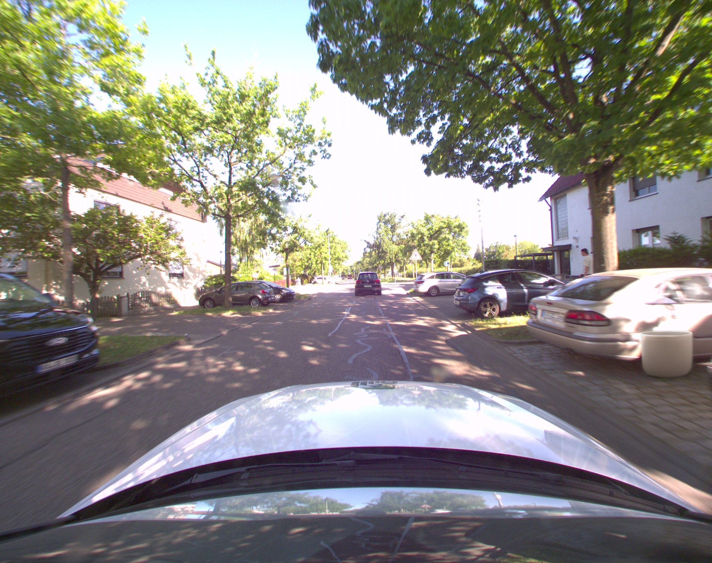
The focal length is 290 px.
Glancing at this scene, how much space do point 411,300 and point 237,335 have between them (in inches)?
377

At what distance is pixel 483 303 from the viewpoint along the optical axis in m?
8.72

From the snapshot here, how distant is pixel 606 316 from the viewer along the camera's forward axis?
3753 mm

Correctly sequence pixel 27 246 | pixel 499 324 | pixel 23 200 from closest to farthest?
pixel 499 324
pixel 23 200
pixel 27 246

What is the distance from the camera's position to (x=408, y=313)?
35.5 feet

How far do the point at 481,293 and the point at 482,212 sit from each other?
15.0 m

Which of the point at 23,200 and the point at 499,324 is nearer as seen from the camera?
the point at 499,324

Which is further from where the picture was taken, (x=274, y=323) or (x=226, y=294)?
(x=226, y=294)

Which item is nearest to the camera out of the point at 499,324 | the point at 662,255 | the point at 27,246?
the point at 499,324

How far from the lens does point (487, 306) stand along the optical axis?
872cm

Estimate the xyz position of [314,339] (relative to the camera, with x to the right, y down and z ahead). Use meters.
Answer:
(-0.98, 1.38, 7.02)

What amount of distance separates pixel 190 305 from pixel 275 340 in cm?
1349

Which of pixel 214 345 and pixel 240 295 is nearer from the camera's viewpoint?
pixel 214 345

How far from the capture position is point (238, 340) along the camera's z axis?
25.3 feet

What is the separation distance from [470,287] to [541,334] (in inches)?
173

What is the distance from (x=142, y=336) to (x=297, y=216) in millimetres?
15020

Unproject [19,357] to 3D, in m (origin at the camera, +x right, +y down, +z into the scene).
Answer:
(-4.35, 0.96, 3.99)

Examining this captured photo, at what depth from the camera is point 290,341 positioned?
709 cm

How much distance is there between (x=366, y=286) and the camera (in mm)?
19034

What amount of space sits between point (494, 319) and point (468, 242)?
35465mm

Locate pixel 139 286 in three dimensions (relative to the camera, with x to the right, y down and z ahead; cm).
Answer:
(-1297, 28, 1800)

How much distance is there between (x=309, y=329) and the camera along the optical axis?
8389mm

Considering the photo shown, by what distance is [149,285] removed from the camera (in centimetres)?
1873
